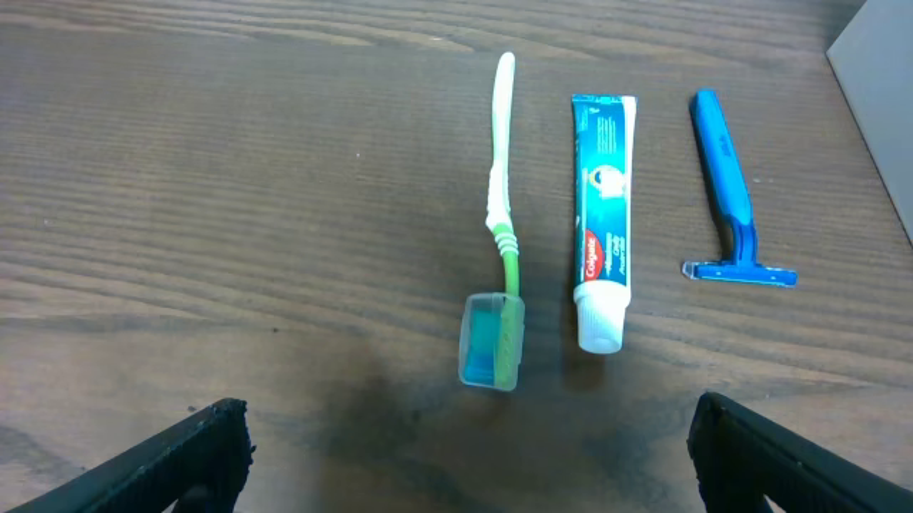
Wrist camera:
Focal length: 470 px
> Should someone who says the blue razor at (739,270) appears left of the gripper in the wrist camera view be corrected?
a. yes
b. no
a
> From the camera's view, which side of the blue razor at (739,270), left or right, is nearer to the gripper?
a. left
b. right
a
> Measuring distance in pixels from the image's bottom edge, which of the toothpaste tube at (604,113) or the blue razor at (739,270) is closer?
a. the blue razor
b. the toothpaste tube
a
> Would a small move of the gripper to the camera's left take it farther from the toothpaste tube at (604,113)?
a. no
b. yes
b
